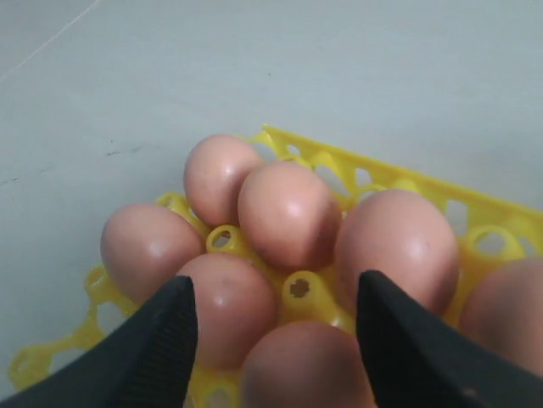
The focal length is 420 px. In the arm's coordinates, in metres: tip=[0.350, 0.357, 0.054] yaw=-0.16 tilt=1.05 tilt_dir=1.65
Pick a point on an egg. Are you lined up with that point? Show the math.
Egg: at (301, 366)
Going straight down, the gripper lands at: (288, 318)
Offset right in the picture ~ 0.006 m
Offset up in the picture ~ -0.015 m
Picture right, in the arm's axes = (cos(yaw), sin(yaw)) = (cos(-0.16), sin(-0.16)) = (0.987, -0.159)
Picture up, in the arm's axes = (-sin(yaw), cos(yaw)) = (0.159, 0.987)
Move = offset right * picture right + offset up * picture up = 0.006 * (0.987, -0.159) + (-0.015) * (0.159, 0.987) = (0.004, -0.016) m
Goal = tip + move = (0.350, 0.357) + (0.004, -0.016) = (0.354, 0.341) m
Length of the move = sqrt(0.004**2 + (-0.016)**2) = 0.016 m
Lined up (within 0.02 m)? 0.016 < 0.02, so yes
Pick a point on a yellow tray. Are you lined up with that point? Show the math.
Yellow tray: at (382, 174)
Going straight down, the gripper lands at: (288, 318)
Offset right in the picture ~ 0.034 m
Offset up in the picture ~ 0.076 m
Picture right, in the arm's axes = (cos(yaw), sin(yaw)) = (cos(-0.16), sin(-0.16)) = (0.987, -0.159)
Picture up, in the arm's axes = (-sin(yaw), cos(yaw)) = (0.159, 0.987)
Move = offset right * picture right + offset up * picture up = 0.034 * (0.987, -0.159) + 0.076 * (0.159, 0.987) = (0.046, 0.070) m
Goal = tip + move = (0.350, 0.357) + (0.046, 0.070) = (0.396, 0.427) m
Length of the move = sqrt(0.046**2 + 0.070**2) = 0.084 m
Lined up (within 0.02 m)? 0.084 >= 0.02, so no
